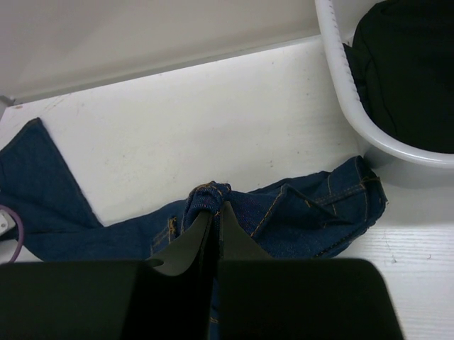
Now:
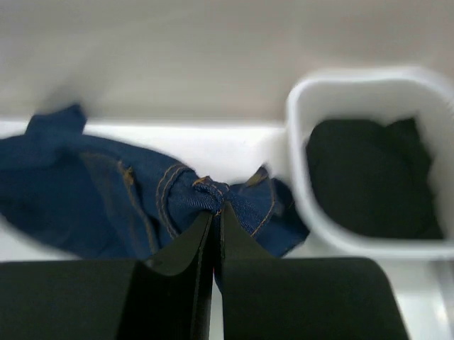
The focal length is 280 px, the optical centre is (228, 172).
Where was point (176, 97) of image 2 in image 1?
[184, 28]
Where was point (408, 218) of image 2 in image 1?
out of view
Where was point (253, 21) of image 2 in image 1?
out of view
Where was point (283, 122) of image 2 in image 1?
[318, 28]
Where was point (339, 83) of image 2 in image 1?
out of view
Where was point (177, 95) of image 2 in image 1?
[184, 24]
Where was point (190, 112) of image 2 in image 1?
[205, 44]
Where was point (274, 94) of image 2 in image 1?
out of view
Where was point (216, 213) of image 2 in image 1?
on the gripper
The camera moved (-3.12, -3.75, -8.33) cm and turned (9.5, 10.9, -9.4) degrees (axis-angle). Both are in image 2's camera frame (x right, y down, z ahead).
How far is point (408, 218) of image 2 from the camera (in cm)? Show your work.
Same point in image 1: out of view, so can't triangulate
Estimated depth ≈ 42.6 cm
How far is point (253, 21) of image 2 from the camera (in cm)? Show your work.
Same point in image 1: out of view, so can't triangulate
Estimated depth ≈ 48.0 cm
